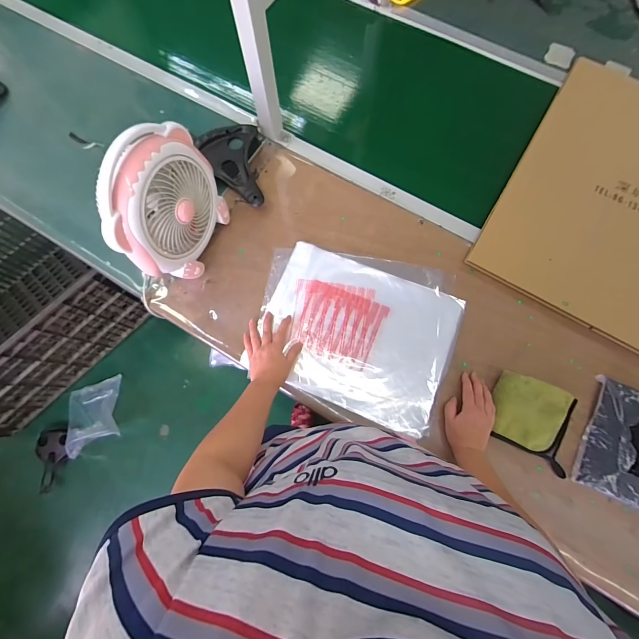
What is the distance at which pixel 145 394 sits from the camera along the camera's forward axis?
137.3 centimetres

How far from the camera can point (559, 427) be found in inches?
23.63

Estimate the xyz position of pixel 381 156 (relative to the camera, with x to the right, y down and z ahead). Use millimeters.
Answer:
(224, -590, 1168)

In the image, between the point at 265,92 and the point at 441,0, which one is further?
the point at 441,0

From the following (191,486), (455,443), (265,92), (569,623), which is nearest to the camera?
(569,623)

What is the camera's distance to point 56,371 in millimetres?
1287

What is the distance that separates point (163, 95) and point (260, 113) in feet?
1.064

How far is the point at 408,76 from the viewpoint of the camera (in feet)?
3.294

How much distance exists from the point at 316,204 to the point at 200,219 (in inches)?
10.62

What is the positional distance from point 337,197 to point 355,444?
0.615 metres

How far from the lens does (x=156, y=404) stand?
1.369 metres

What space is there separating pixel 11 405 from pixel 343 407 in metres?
1.358

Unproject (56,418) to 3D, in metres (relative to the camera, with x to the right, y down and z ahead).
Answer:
(-1.119, 0.422, 1.377)

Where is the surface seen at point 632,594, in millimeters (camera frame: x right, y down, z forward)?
(556, 487, 573)

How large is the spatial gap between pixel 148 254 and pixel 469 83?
3.071ft

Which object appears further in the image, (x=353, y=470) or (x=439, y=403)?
(x=439, y=403)

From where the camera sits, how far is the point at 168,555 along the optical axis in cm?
20.7

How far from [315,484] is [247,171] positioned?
72.8 centimetres

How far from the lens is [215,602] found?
16.9 centimetres

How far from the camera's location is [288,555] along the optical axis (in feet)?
0.639

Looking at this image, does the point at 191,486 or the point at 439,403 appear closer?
the point at 191,486

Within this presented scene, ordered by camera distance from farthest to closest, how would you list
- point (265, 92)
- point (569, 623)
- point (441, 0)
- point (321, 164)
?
point (441, 0), point (321, 164), point (265, 92), point (569, 623)

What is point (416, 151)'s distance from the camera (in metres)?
1.055
